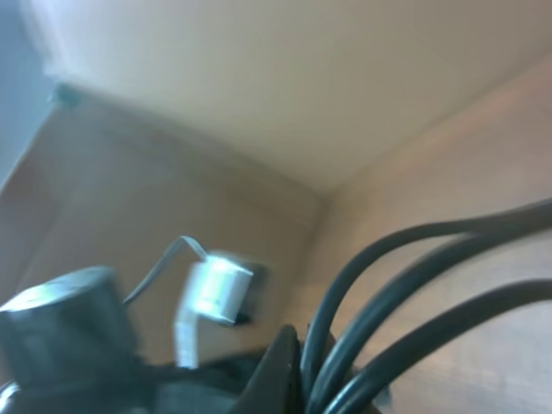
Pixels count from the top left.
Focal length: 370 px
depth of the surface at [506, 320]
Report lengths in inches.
12.5
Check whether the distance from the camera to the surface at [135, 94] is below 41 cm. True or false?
false
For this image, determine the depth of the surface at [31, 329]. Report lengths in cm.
22.3
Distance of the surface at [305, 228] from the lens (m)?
1.061
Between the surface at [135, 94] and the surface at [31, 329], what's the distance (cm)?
84.9
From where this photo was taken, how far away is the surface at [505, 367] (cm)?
30.1
